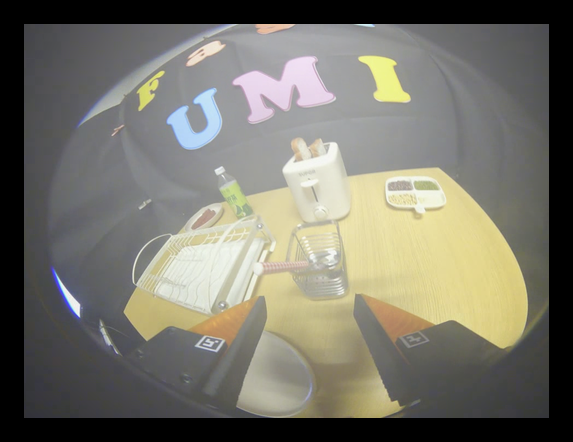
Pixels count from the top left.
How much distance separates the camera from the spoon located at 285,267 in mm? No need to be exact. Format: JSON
{"answer_mm": 197}
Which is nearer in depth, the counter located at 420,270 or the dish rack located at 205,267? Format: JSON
{"answer": "counter"}
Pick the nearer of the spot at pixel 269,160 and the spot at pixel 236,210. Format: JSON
{"answer": "spot at pixel 236,210"}
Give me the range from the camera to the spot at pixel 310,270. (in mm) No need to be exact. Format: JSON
{"answer_mm": 209}
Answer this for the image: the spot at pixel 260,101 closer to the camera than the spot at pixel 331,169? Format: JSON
{"answer": false}
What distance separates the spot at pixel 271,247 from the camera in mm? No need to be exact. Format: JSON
{"answer_mm": 409}
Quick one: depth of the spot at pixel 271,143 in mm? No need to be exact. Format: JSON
{"answer_mm": 654}
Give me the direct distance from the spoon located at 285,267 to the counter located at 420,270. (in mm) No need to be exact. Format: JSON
{"answer_mm": 214}
